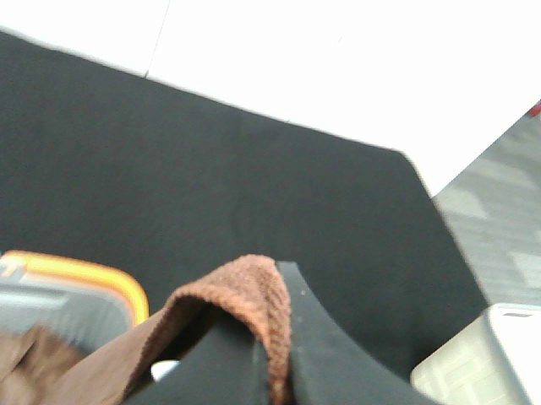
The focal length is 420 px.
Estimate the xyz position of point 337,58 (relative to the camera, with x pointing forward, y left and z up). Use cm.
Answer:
(106.1, -17.4, 31.9)

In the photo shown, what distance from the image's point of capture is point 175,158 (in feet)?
2.834

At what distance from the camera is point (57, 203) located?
2.215 feet

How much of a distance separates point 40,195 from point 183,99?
43.4 centimetres

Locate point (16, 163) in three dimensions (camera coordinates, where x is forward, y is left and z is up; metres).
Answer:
(0.691, 0.414, 0.034)

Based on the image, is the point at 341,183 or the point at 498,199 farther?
the point at 498,199

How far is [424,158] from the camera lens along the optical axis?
4.817 ft

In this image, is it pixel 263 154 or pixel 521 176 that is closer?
pixel 263 154

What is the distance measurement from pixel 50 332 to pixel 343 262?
1.873 ft

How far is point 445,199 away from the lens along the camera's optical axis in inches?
107.42

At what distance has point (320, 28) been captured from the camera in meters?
0.990

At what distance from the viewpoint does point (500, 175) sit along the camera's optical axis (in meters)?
3.369

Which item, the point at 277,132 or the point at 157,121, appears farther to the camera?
the point at 277,132

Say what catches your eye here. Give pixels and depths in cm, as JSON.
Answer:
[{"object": "towel", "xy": [246, 291], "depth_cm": 9.6}, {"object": "basket", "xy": [80, 273], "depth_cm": 42.2}]

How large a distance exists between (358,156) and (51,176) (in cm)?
80.3

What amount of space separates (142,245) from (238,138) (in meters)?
0.403

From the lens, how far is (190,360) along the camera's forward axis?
72 mm

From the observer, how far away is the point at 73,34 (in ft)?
2.941
